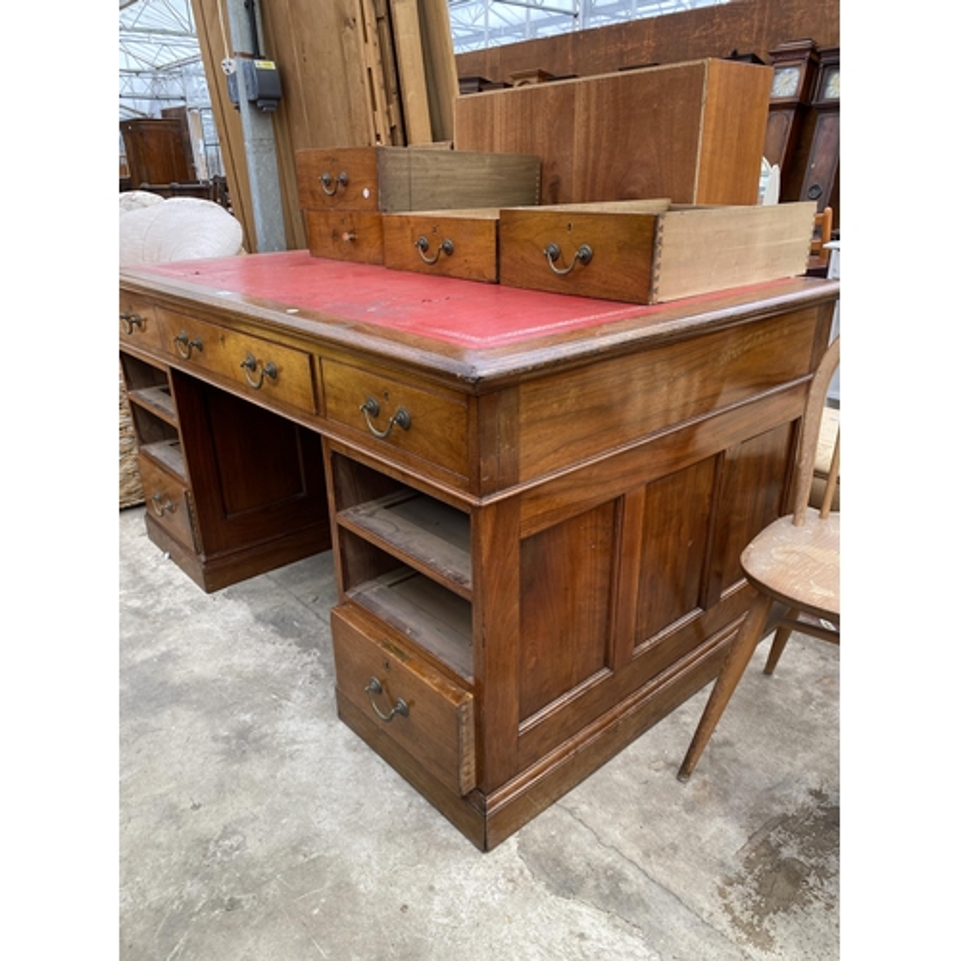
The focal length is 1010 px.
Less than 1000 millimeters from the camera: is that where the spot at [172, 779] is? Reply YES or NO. NO
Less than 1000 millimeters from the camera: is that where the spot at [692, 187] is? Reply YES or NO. NO
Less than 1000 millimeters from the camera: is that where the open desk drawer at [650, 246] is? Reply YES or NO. NO
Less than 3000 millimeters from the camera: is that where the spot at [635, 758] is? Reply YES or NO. YES
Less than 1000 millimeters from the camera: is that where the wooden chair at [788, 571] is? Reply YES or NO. NO
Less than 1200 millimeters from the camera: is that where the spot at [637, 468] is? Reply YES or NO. NO
